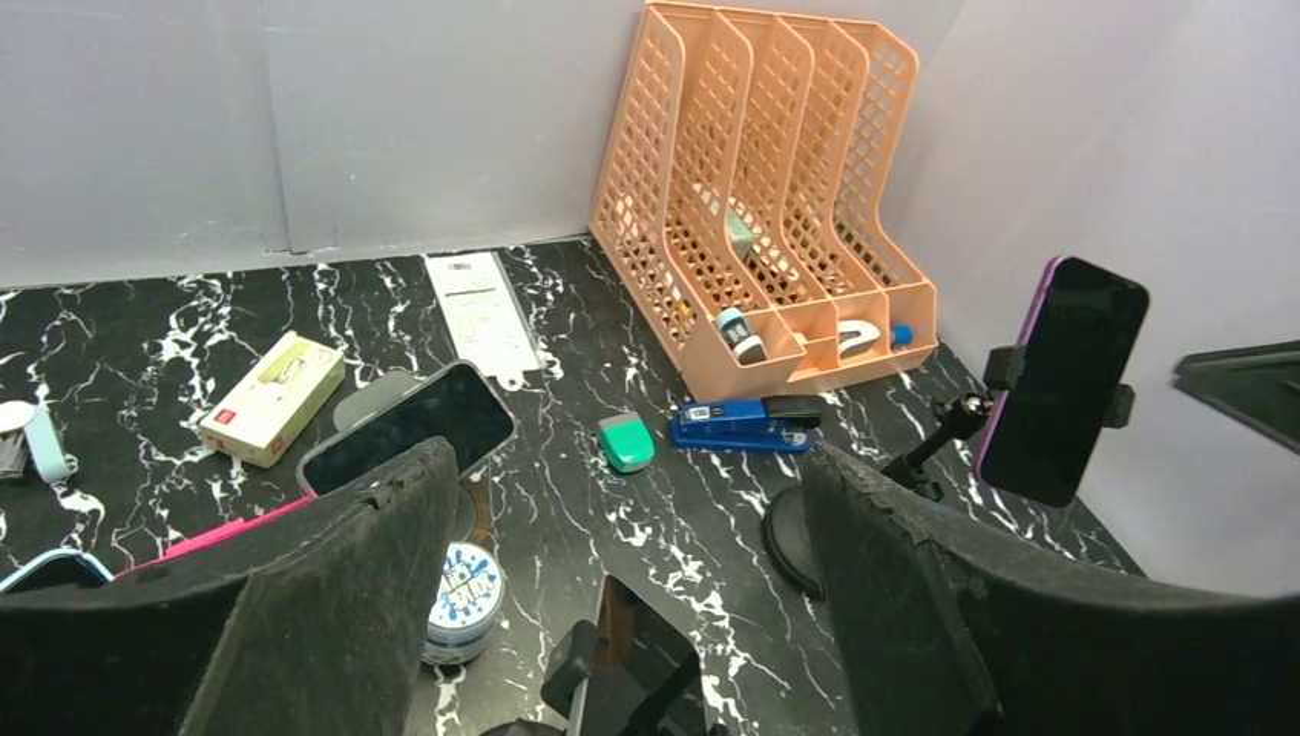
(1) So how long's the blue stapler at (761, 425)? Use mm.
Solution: 147 millimetres
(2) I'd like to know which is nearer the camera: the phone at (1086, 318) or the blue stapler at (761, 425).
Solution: the phone
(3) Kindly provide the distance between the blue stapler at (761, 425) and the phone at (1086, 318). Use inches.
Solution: 12.6 inches
